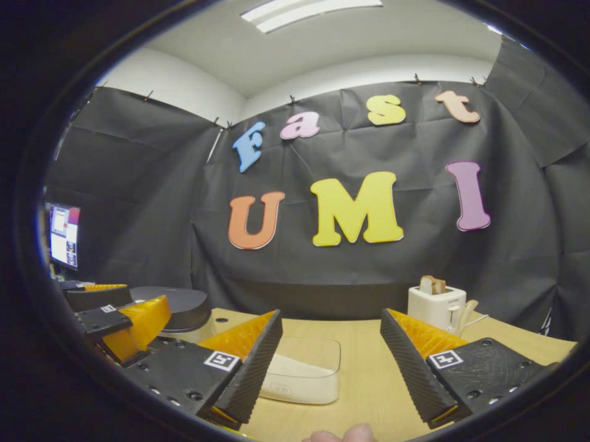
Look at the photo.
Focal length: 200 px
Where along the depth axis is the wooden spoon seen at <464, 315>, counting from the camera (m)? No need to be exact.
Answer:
0.25 m.
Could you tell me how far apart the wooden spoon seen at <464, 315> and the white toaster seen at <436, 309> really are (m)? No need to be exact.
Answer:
0.16 m.
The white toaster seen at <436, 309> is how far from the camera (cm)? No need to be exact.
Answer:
40 cm.
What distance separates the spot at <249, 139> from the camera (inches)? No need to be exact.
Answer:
49 in.
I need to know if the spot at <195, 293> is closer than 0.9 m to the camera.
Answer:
Yes.
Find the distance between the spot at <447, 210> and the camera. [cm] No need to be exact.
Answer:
59 cm.
